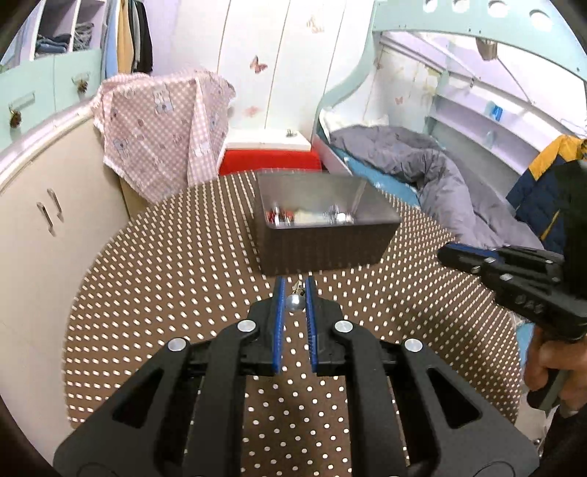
Is the separation between the spot at (299, 141) and the camera under 300 cm?
Yep
Between the spot at (256, 335) and the spot at (244, 92), what's closest to the camera? Answer in a sentence.
The spot at (256, 335) is closer.
For my depth test, please say which of the spot at (422, 168) and the spot at (204, 133) is the farther object. Answer in a sentence.
My answer is the spot at (422, 168).
